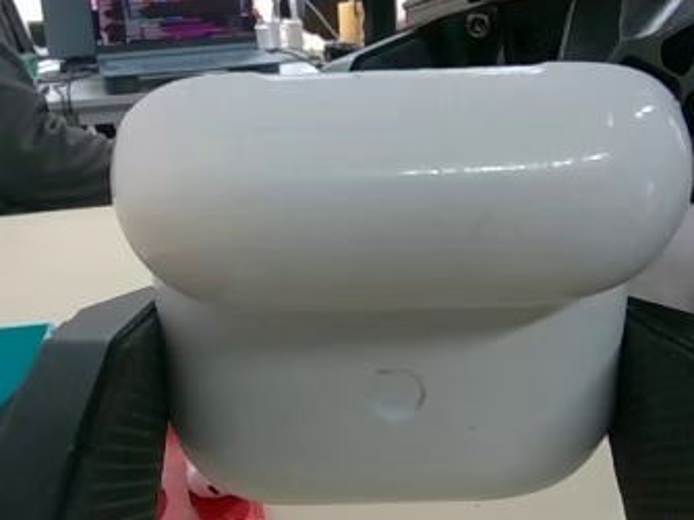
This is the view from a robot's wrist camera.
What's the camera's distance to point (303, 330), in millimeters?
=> About 84 mm from the camera.
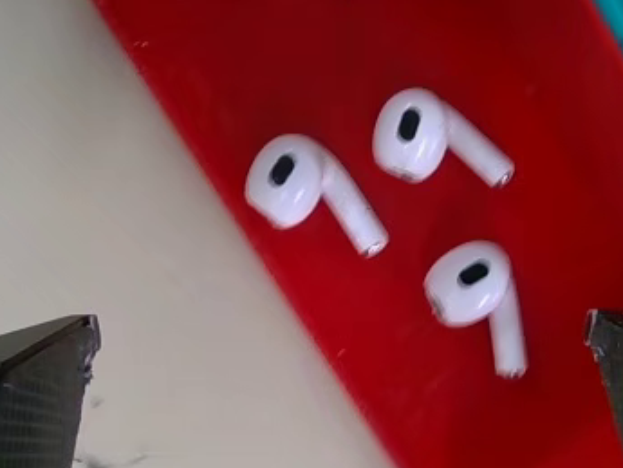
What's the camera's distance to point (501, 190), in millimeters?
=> About 177 mm from the camera.
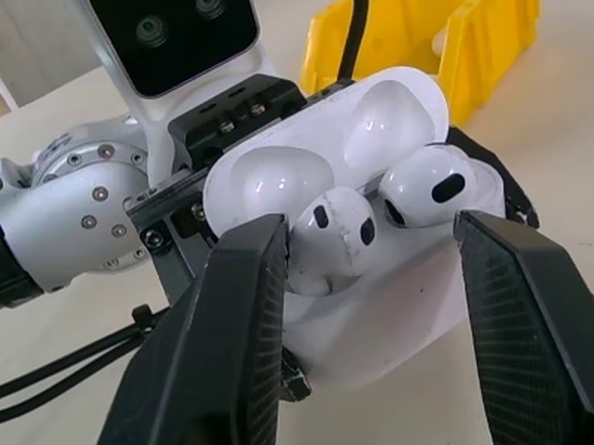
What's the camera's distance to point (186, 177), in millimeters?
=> About 167 mm from the camera.
